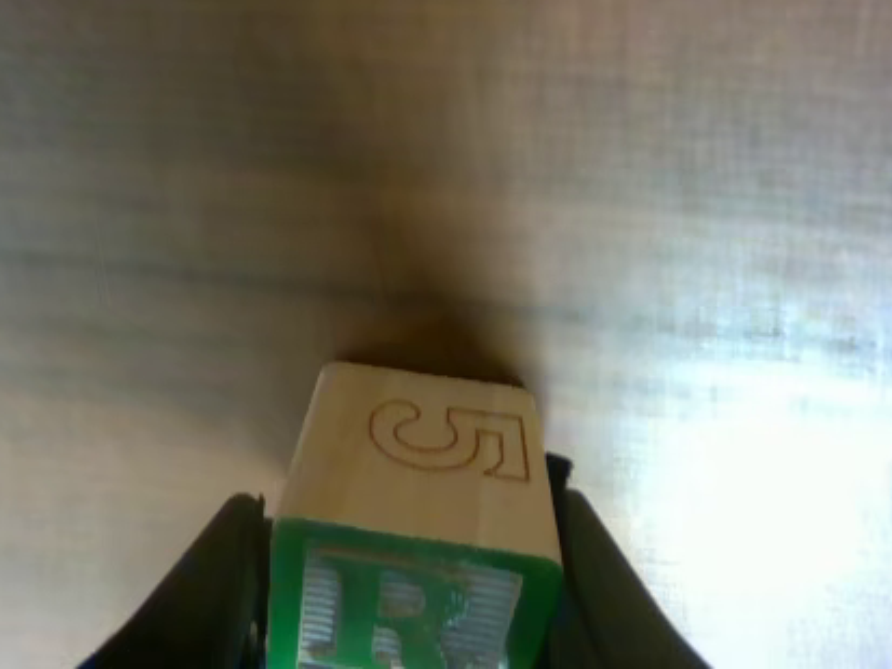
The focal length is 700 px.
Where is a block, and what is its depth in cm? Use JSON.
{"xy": [417, 570], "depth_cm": 7.3}
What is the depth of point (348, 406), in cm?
8.9
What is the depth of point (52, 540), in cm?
12.6
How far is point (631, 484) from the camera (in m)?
0.106
